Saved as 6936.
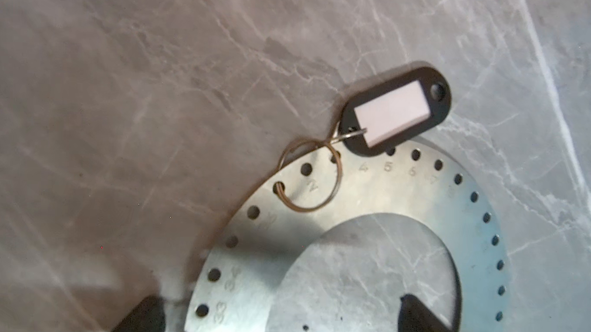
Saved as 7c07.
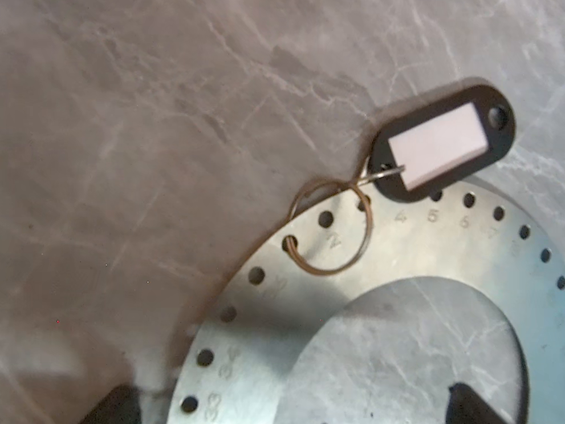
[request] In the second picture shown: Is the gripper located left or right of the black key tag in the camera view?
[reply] left
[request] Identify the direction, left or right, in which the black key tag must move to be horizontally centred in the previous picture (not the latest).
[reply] left
